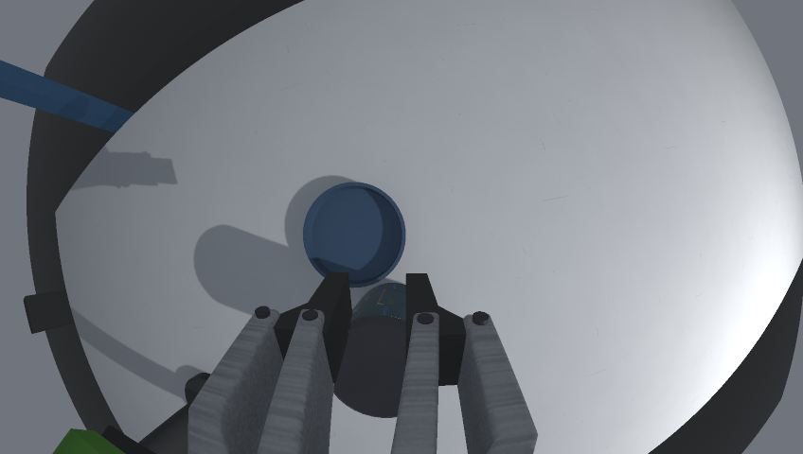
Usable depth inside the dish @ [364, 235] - 12 mm
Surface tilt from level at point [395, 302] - 90°
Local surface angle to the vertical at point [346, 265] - 90°
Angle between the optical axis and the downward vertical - 3°
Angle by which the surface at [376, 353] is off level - 0°
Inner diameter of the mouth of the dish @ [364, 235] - 88 mm
